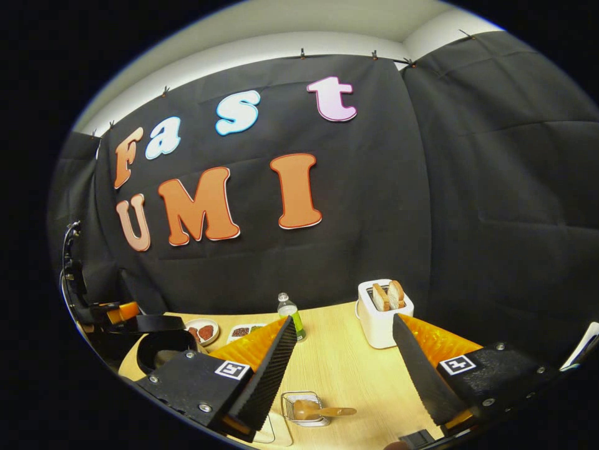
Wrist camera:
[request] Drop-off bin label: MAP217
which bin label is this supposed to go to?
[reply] Bin MAP217
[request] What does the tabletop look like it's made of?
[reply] It looks like light-colored wood.
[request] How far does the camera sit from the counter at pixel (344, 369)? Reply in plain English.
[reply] I'd estimate 39.6 cm.
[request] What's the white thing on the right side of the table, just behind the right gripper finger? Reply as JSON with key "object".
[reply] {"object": "toaster"}
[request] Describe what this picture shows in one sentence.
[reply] A fisheye view of two gripper fingers over a table with a toaster, a bottle and some food items, in front of a black curtain with colorful letters reading "Fast UMI".
